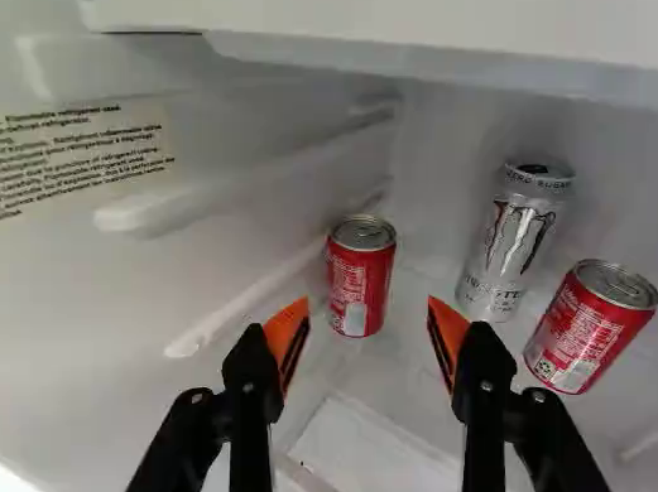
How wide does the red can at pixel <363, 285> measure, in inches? About 2.1 in.
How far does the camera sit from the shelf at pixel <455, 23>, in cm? Around 5.1 cm.
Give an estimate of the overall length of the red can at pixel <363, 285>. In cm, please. It comes to about 11.1 cm.
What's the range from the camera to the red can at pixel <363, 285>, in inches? Roughly 9.6 in from the viewpoint.
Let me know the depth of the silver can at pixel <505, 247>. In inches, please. I'd estimate 10.1 in.
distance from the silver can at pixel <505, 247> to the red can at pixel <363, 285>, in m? Around 0.125 m, point to point.
